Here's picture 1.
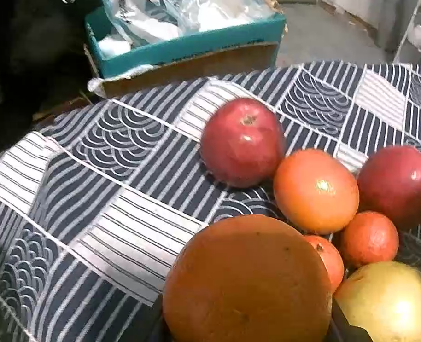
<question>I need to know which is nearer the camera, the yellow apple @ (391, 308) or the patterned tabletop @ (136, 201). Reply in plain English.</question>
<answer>The yellow apple is the nearer one.</answer>
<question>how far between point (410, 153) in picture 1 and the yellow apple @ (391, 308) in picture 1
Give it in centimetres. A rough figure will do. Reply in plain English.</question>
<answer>Just about 12 centimetres.</answer>
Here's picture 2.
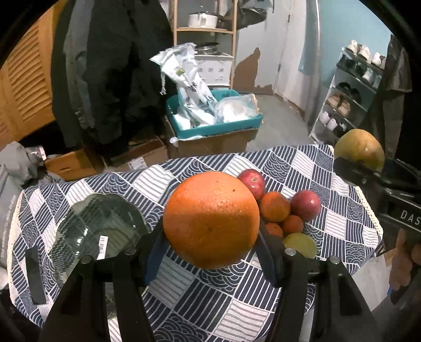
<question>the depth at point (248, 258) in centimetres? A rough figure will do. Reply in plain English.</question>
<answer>27 centimetres, roughly.</answer>
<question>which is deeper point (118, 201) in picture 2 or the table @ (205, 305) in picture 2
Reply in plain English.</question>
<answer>Point (118, 201) in picture 2, by depth.</answer>
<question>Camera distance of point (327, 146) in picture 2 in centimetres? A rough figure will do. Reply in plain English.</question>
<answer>I'd estimate 46 centimetres.</answer>
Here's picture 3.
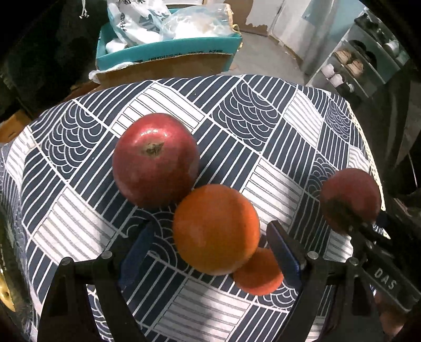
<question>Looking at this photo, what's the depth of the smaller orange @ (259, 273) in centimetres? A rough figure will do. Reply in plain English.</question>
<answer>Approximately 10 centimetres.</answer>
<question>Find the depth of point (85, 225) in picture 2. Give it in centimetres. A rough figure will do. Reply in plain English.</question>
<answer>Roughly 27 centimetres.</answer>
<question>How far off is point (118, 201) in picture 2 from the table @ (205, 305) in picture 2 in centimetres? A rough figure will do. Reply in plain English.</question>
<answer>roughly 24 centimetres</answer>
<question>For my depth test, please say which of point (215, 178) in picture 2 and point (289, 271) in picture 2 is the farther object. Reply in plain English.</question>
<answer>Looks like point (215, 178) in picture 2.</answer>
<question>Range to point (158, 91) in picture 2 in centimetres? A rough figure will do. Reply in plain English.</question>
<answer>Its depth is about 52 centimetres.</answer>
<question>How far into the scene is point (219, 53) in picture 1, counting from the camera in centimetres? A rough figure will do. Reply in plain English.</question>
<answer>The camera is 48 centimetres from point (219, 53) in picture 1.</answer>
